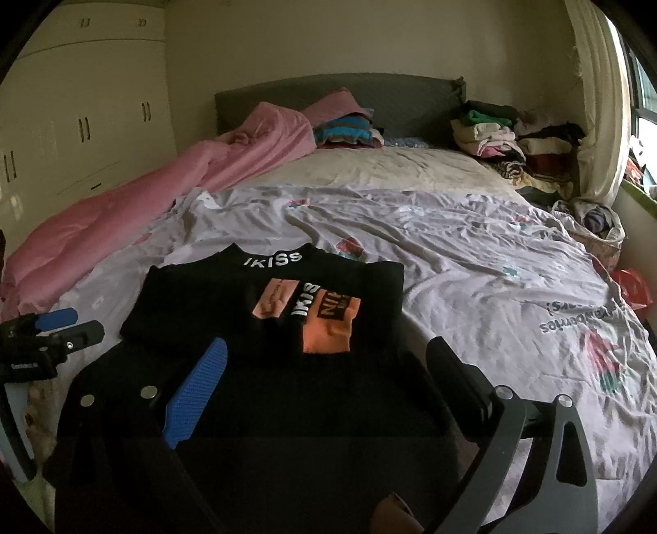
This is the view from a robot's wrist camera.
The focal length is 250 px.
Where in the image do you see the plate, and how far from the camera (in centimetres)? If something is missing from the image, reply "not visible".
not visible
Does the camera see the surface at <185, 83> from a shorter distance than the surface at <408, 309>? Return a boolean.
false
